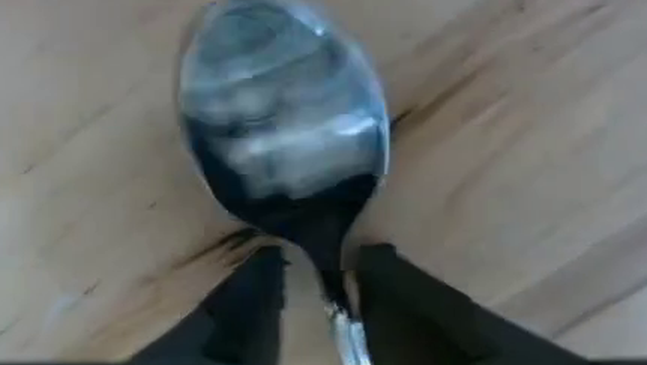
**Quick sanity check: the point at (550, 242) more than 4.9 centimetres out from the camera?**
yes

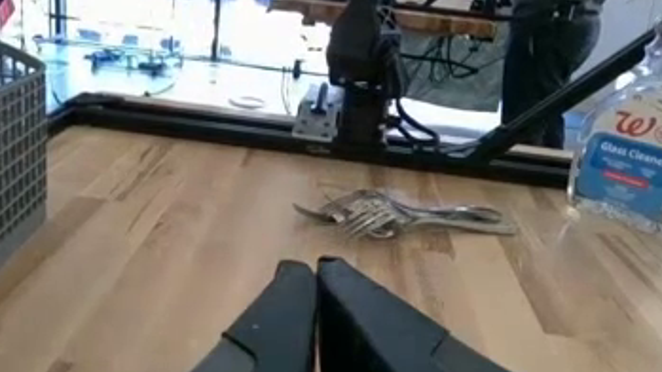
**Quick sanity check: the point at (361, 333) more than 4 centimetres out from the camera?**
yes

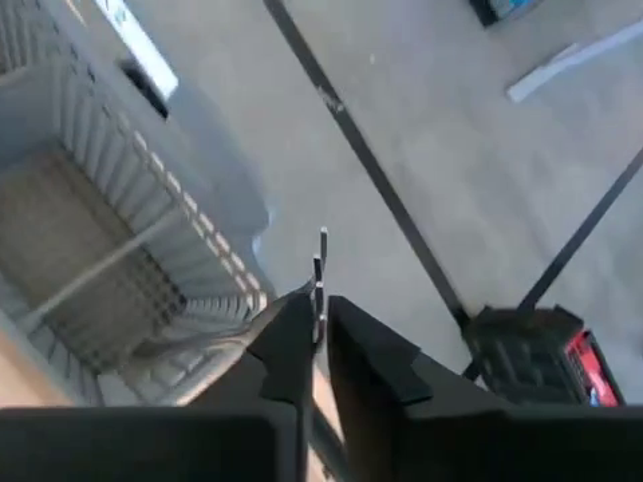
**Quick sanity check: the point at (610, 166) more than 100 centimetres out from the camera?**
yes

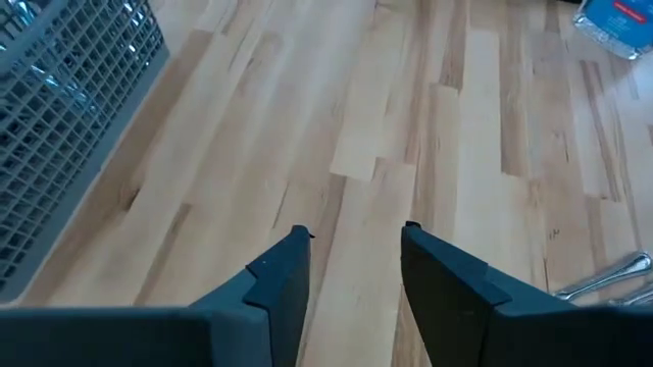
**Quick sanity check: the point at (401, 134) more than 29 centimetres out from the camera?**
yes

